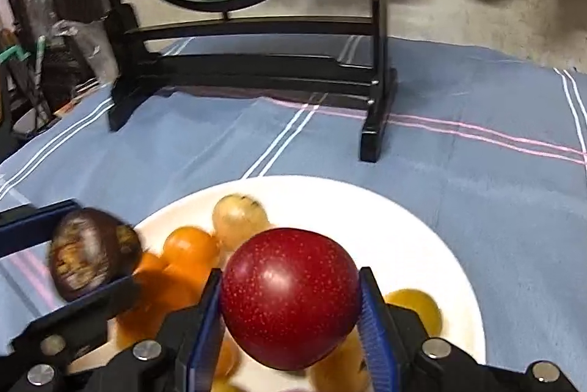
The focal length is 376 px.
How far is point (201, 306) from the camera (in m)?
0.10
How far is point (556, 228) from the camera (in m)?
0.23
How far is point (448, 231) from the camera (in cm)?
25.9
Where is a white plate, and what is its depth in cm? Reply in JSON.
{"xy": [427, 249], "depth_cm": 22.1}
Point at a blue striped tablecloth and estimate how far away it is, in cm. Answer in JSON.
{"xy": [574, 224], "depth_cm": 22.9}
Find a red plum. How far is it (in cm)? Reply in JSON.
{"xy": [289, 298], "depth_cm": 9.1}
